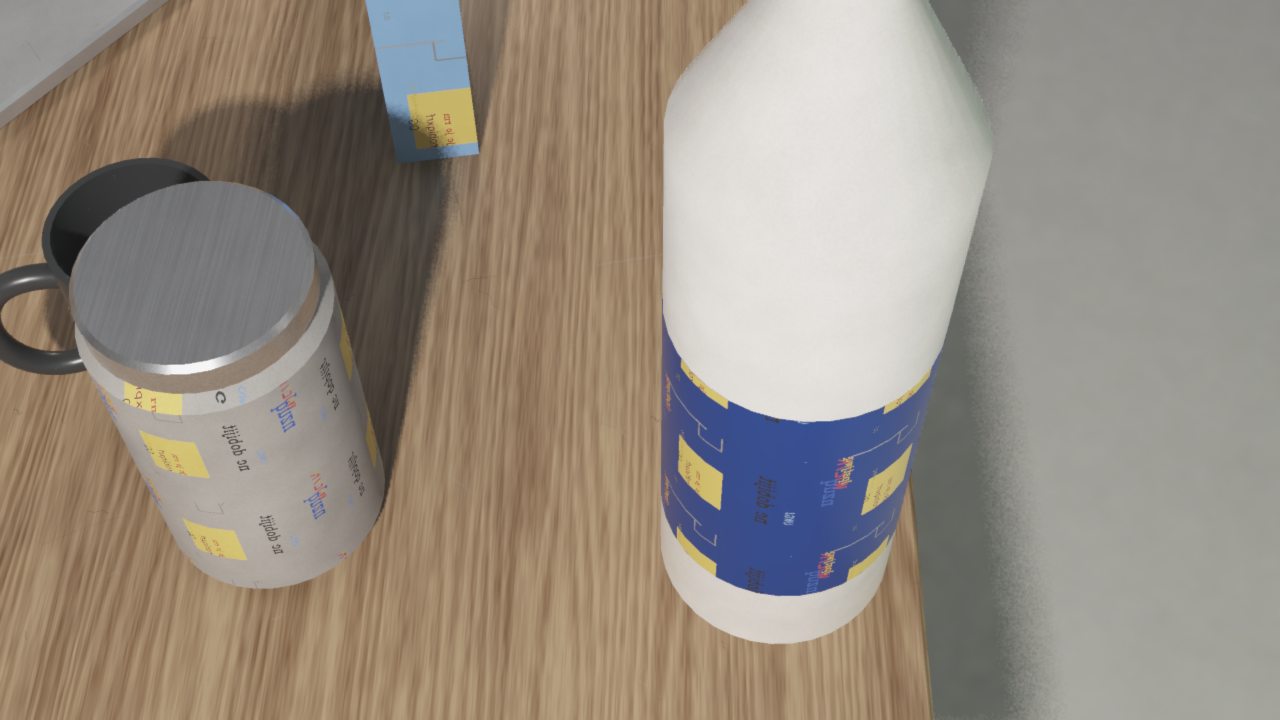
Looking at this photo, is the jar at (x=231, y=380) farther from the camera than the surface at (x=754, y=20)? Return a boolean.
True

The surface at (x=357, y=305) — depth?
690 millimeters

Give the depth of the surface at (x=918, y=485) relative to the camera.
1516 millimeters

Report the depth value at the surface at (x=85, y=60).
768 millimeters

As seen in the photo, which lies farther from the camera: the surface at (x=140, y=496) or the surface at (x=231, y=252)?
The surface at (x=140, y=496)

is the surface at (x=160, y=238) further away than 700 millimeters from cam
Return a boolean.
False

